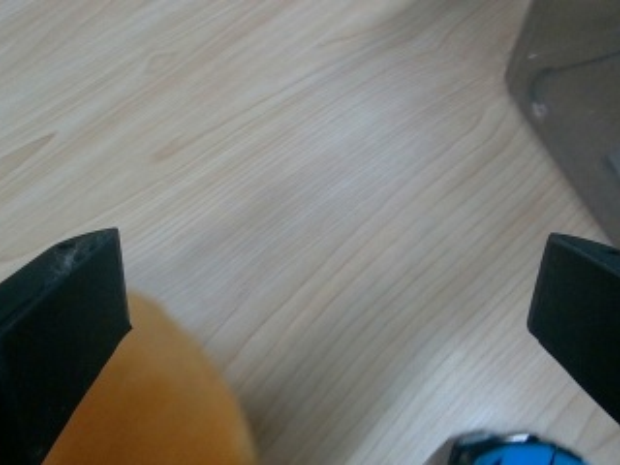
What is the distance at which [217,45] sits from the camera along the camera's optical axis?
0.252 m

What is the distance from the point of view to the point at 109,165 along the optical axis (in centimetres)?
22.0

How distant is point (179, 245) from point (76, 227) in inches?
2.18

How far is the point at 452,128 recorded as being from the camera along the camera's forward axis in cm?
22.5

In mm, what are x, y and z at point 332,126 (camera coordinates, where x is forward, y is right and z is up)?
(227, 12, 57)

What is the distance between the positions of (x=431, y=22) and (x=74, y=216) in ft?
0.758

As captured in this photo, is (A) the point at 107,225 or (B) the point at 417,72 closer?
(A) the point at 107,225

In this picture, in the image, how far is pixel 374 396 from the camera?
0.175 m

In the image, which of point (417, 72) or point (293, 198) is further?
point (417, 72)

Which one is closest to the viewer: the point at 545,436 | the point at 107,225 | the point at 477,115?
the point at 545,436

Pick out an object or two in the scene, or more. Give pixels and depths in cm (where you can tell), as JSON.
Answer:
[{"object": "container", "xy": [615, 107], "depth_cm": 22.9}, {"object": "car", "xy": [508, 450]}]

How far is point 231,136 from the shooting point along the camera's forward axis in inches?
8.90

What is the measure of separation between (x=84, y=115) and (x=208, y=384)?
16.8 centimetres

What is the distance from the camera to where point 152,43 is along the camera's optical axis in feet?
0.834

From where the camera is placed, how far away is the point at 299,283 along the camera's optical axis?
0.194 m

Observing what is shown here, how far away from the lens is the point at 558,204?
20.8cm

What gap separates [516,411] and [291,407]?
0.297ft

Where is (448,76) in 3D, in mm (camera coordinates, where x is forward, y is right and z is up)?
(239, 77, 87)
